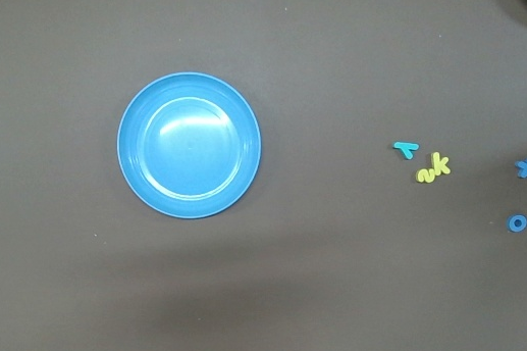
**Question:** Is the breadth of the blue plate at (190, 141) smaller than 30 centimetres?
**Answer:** yes

